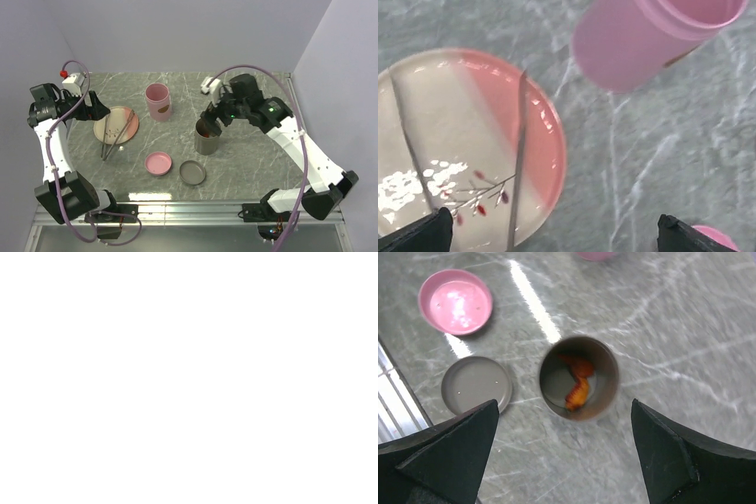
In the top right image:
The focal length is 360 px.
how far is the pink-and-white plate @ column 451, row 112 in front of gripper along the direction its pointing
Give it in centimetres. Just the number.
19.4
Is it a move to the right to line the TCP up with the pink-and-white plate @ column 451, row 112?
no
